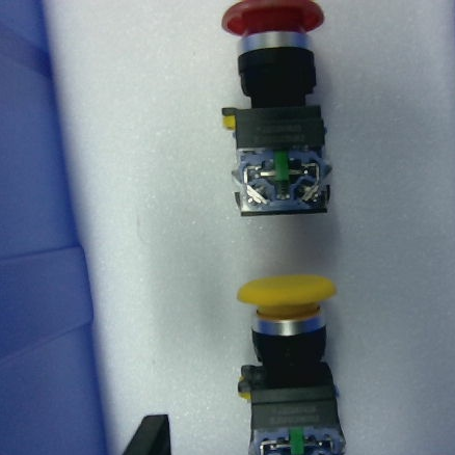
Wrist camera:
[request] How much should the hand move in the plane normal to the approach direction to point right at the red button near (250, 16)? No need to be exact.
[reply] Move 1 in left and 5 in up.
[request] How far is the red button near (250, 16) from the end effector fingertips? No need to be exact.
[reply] The gap is 6 in.
